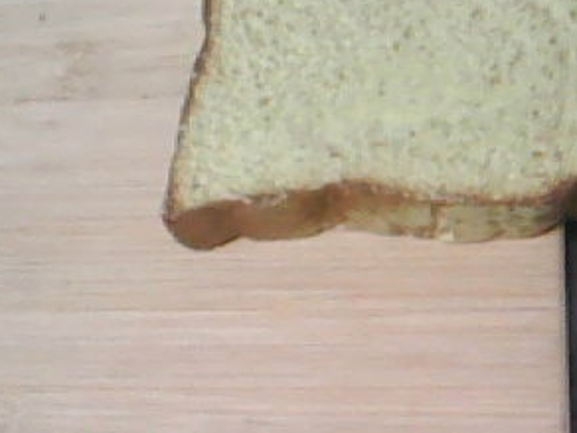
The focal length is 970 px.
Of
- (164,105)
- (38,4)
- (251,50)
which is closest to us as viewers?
(251,50)

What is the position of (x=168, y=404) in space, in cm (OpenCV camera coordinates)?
(-2.9, 4.6, 24.4)

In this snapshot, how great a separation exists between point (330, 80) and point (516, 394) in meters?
0.095

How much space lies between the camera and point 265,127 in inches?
10.08

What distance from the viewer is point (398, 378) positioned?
0.232 meters

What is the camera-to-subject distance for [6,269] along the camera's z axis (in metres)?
0.274

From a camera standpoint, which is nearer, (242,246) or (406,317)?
(406,317)

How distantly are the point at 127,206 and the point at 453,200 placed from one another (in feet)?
0.312

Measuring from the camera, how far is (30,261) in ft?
0.897

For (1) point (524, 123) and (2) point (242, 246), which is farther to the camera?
(2) point (242, 246)

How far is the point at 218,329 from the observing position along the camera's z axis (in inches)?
9.87

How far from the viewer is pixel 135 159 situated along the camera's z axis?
0.929 ft

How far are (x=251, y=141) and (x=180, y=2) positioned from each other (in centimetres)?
7.4

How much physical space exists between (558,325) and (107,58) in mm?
158

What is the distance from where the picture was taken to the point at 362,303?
245 millimetres

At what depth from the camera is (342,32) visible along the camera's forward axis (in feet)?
0.870

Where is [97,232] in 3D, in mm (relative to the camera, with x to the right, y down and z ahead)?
(-52, 4, 273)

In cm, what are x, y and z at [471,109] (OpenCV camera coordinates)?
(4.6, -2.7, 24.3)

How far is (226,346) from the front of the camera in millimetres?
248

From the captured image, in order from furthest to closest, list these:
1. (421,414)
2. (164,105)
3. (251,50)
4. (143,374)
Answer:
(164,105)
(251,50)
(143,374)
(421,414)

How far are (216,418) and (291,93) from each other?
8.6 cm

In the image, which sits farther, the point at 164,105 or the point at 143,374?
the point at 164,105

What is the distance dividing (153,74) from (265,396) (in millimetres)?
109
